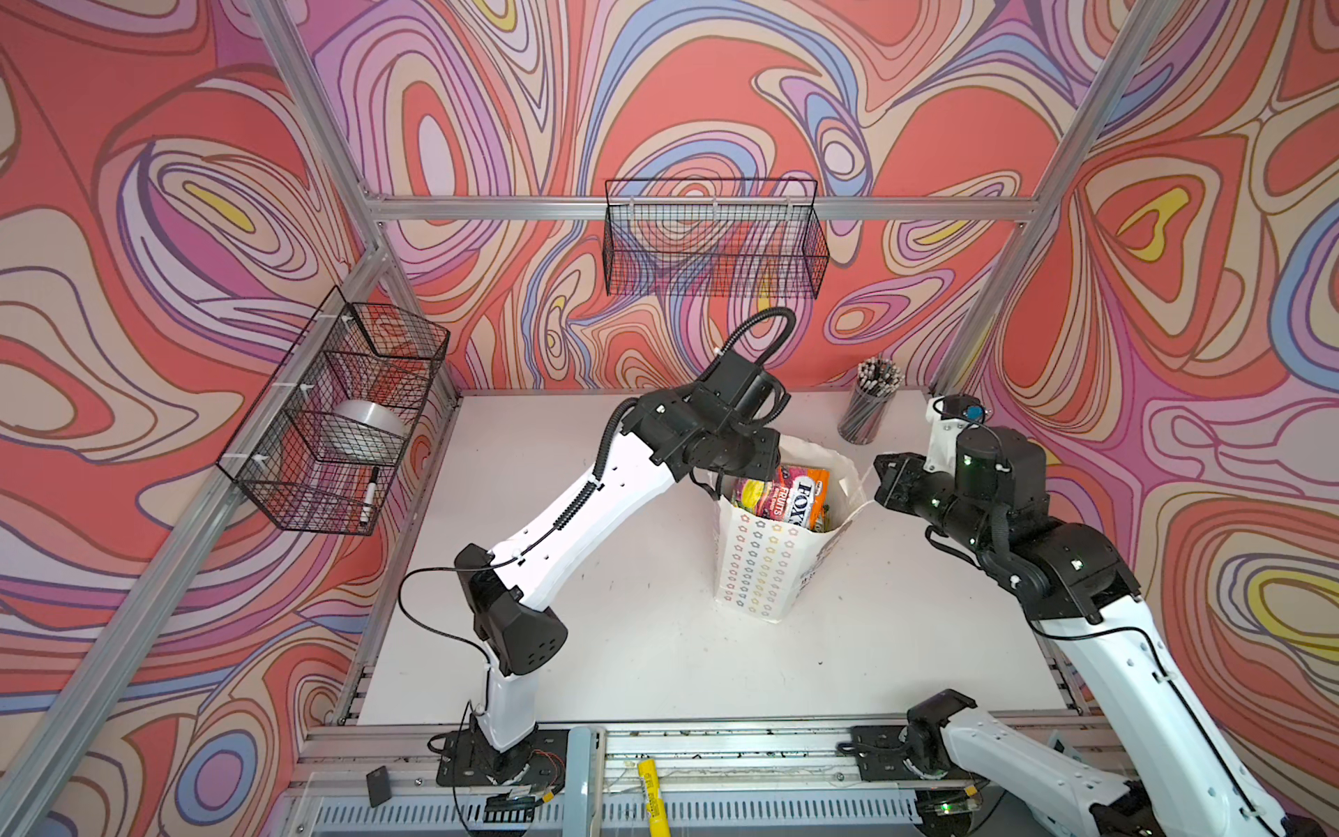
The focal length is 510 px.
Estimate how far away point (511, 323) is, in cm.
112.8
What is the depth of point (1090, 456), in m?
0.826
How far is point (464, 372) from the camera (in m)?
1.229
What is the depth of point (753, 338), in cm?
118.1
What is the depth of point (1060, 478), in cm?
88.9
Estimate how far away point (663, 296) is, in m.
1.093
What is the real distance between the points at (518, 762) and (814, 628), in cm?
50.2
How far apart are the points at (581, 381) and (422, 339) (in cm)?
42.3
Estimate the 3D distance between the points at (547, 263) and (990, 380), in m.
0.966
